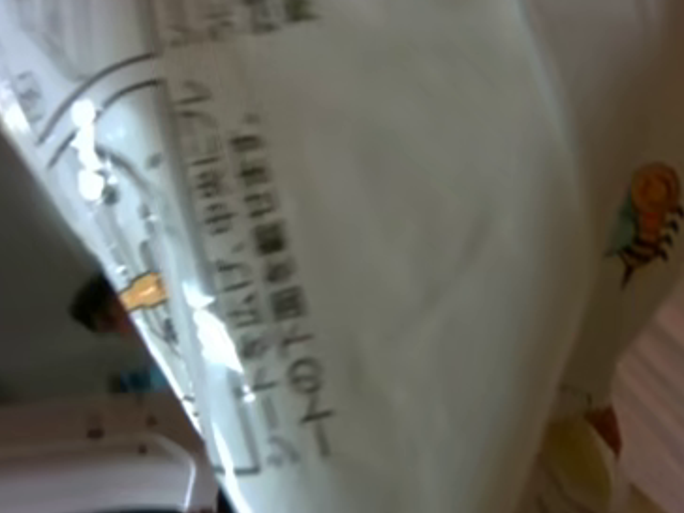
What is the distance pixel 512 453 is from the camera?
0.238 feet

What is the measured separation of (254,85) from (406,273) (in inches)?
1.10

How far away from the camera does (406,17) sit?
74 millimetres

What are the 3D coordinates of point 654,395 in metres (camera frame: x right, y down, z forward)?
(0.109, 0.049, 0.205)

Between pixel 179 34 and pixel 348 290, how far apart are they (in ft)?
0.115

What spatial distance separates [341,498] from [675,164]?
65mm

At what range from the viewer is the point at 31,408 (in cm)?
33.0

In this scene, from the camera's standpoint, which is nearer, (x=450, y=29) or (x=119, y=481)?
(x=450, y=29)

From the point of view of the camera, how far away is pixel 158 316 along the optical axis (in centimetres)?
7.4

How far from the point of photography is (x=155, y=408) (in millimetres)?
337

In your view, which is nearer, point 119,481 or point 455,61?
point 455,61

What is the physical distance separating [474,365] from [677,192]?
0.043m

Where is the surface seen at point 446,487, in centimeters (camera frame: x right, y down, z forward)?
(1.2, 2.7, 7.1)

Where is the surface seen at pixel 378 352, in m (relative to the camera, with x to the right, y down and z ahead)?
(0.004, 0.011, 0.071)

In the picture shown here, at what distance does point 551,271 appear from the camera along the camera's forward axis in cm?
7.2

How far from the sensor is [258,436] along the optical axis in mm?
70

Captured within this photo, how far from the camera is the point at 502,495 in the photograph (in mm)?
72

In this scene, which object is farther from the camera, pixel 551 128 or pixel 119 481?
pixel 119 481

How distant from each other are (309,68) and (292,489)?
0.049 meters

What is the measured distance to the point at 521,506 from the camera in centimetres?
6.9
